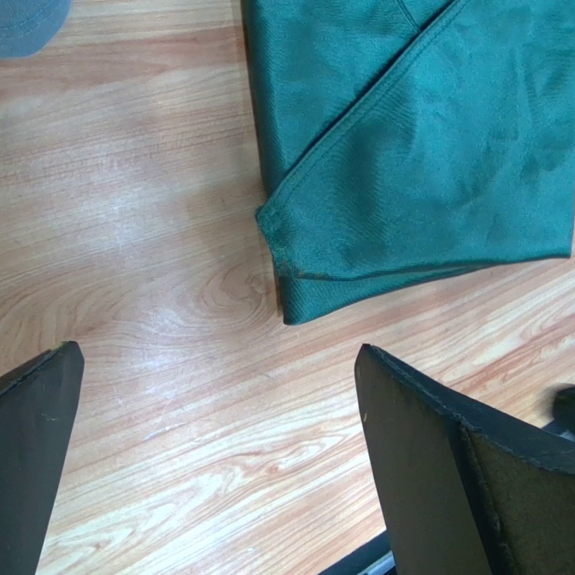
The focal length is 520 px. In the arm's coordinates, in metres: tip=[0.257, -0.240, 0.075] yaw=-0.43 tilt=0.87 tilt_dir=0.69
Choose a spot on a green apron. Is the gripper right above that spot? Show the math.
Green apron: at (417, 93)
Where the gripper would land: (141, 321)
Gap right in the picture: about 0.140 m
Gap up in the picture: about 0.105 m
Picture right, in the arm's axes = (cos(yaw), sin(yaw)) = (cos(-0.43), sin(-0.43)) = (0.909, -0.417)
Picture up, in the arm's axes = (-sin(yaw), cos(yaw)) = (0.417, 0.909)
Move = gap right * picture right + gap up * picture up = 0.140 * (0.909, -0.417) + 0.105 * (0.417, 0.909) = (0.171, 0.037) m
New position = tip + move = (0.257, -0.240) + (0.171, 0.037) = (0.428, -0.203) m
Length of the move = sqrt(0.171^2 + 0.037^2) = 0.175 m
Lined up (within 0.02 m)? 0.175 >= 0.02, so no
